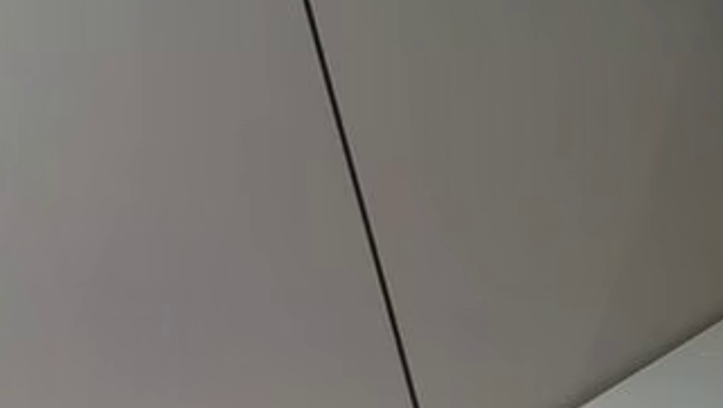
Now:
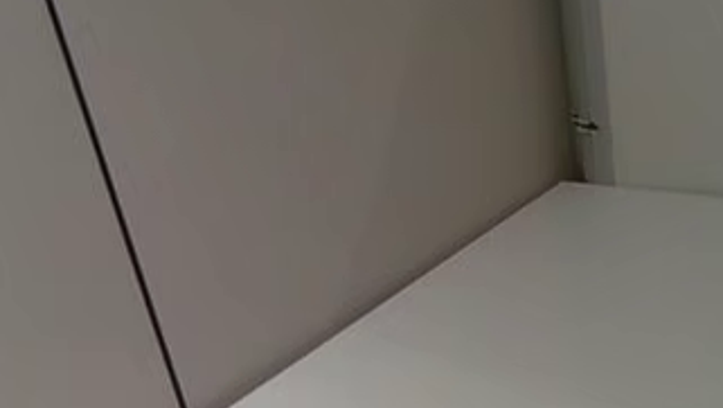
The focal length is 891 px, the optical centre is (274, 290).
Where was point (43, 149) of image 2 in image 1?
[324, 237]
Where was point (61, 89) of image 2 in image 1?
[341, 185]
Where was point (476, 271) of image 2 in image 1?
[722, 351]
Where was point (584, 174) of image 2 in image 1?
out of view
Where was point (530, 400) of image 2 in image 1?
out of view
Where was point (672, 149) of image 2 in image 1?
out of view
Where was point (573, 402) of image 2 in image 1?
out of view
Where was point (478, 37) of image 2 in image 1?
out of view
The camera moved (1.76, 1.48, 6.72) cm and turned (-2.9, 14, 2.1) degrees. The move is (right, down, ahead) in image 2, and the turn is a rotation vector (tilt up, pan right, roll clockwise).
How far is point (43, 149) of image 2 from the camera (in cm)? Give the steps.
Match in image 1: (324, 237)
Lens distortion: small
Without the rotation = (324, 237) rotated by (2.9, -14, -2.1) degrees = (101, 192)
Parallax in x = 101 - 43 = 58 px
Pixels from centre = 101 - 274 = -173 px
Depth = (focal length * move right - pixels from centre * move ahead) / parallax = (891 * 1.76 - (-173) * 6.72) / 58 = (1568.16 - (-1162.56)) / 58 = 2730.72 / 58 = 47.1 cm
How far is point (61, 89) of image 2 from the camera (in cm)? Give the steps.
Match in image 1: (341, 185)
Lens distortion: small
Without the rotation = (341, 185) rotated by (2.9, -14, -2.1) degrees = (117, 139)
Parallax in x = 117 - 61 = 56 px
Pixels from centre = 117 - 274 = -157 px
Depth = (focal length * move right - pixels from centre * move ahead) / parallax = (891 * 1.76 - (-157) * 6.72) / 56 = (1568.16 - (-1055.04)) / 56 = 2623.2 / 56 = 46.8 cm
